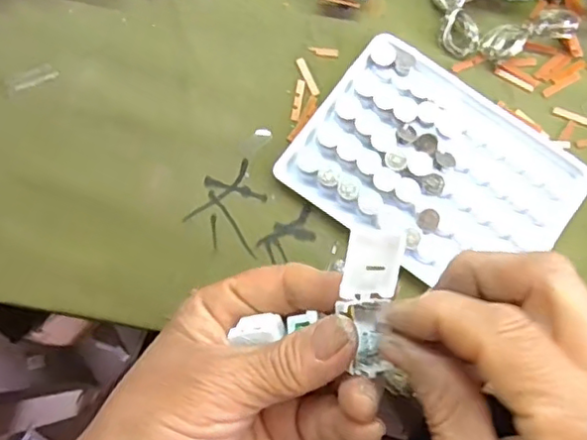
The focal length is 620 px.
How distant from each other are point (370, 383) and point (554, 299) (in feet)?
0.237

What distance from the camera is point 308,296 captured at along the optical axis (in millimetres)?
241

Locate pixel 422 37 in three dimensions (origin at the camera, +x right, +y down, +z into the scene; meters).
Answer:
(0.068, -0.096, 0.315)

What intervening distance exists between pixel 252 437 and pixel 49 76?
0.649 ft

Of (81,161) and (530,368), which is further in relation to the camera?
(81,161)

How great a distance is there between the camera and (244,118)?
30.8 centimetres

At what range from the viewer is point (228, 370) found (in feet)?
0.720

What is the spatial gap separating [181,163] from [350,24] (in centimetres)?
11.2

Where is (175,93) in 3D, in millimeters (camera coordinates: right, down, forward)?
(-58, -62, 309)

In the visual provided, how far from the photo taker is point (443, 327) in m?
0.179

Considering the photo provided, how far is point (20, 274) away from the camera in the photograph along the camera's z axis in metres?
0.300

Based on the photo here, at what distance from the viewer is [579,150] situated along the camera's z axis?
0.300 m

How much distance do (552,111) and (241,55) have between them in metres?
0.162

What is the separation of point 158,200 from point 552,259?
0.629 feet

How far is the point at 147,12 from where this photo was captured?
1.053 feet

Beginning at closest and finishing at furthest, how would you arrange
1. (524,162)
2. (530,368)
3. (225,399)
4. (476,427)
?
1. (530,368)
2. (476,427)
3. (225,399)
4. (524,162)

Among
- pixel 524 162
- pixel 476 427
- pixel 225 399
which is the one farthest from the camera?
pixel 524 162

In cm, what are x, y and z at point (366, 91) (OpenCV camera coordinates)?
(3.6, -6.3, 30.1)

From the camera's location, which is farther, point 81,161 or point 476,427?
point 81,161

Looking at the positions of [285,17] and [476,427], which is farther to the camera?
[285,17]

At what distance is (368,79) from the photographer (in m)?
0.303

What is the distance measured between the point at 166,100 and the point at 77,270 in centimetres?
9.0

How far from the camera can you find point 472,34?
11.94 inches
